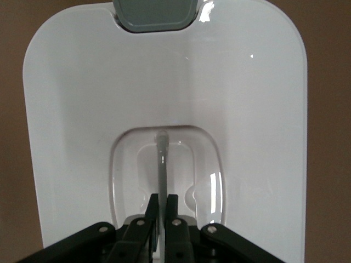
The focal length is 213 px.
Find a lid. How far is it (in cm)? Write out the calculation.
Position in the image: (247, 109)
Edge pixels: (29, 131), (306, 131)
Apparent span = 306 - 29 = 277 px
Actual span ≈ 23.2 cm
Distance = focal length × actual span / apparent span = 213 × 23.2 / 277 = 17.8 cm
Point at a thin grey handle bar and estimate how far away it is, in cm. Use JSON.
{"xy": [161, 159], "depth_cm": 16.9}
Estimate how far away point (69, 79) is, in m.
0.172
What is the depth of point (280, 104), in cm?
16.5
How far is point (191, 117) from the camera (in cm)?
16.5
